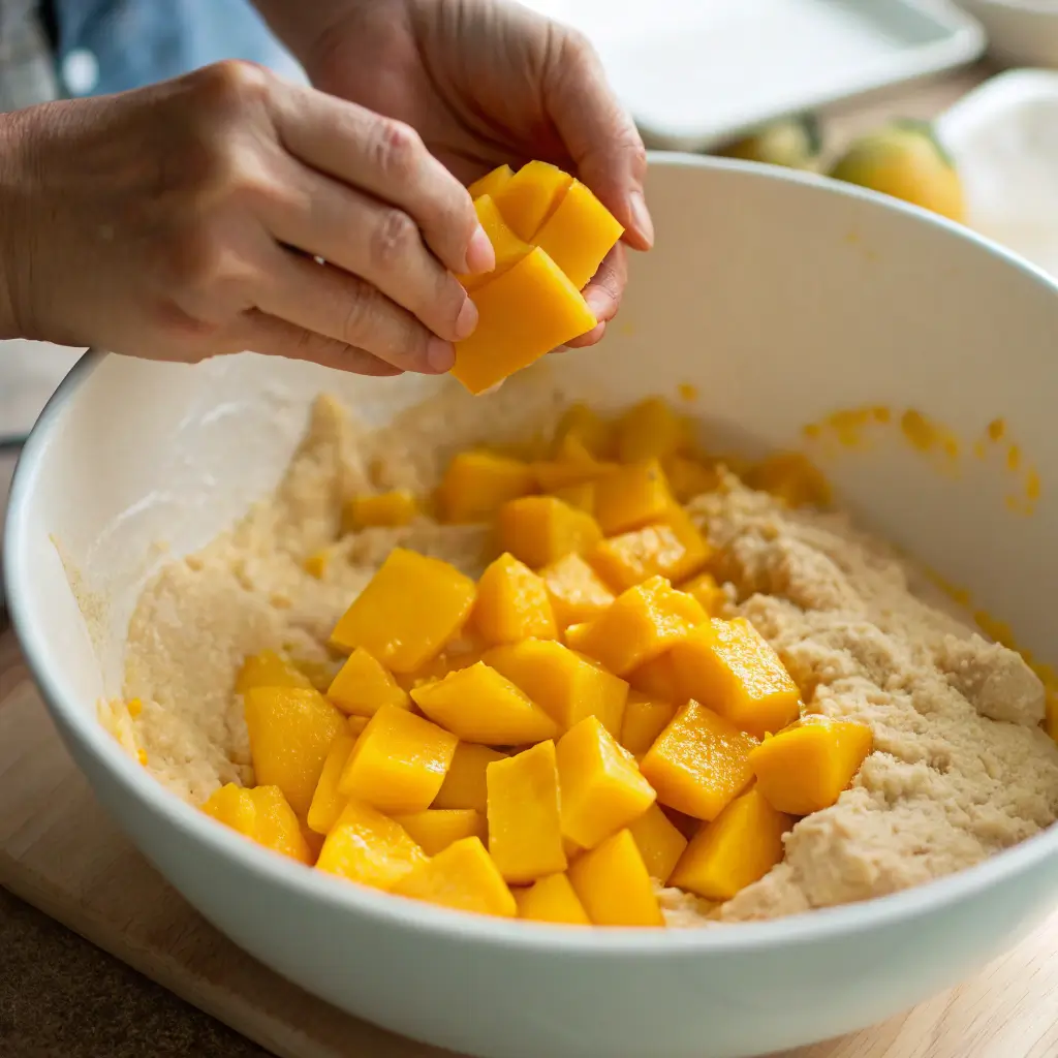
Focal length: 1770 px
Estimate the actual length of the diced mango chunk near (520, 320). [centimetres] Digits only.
5
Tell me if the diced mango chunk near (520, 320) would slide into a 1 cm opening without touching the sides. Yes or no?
No.
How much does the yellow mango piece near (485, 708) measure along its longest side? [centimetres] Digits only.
5
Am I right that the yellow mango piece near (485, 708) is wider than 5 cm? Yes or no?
No.
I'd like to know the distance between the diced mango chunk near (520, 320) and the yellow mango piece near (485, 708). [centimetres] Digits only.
12
